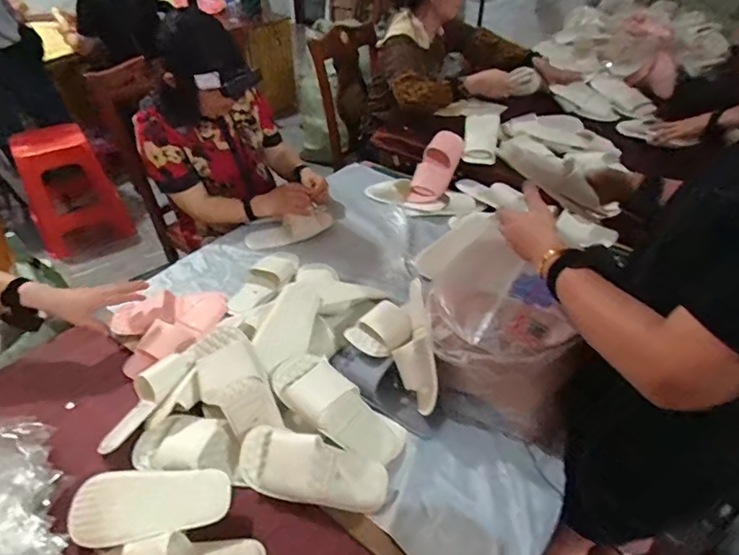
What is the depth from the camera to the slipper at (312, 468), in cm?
74.9
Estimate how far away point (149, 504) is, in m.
0.686
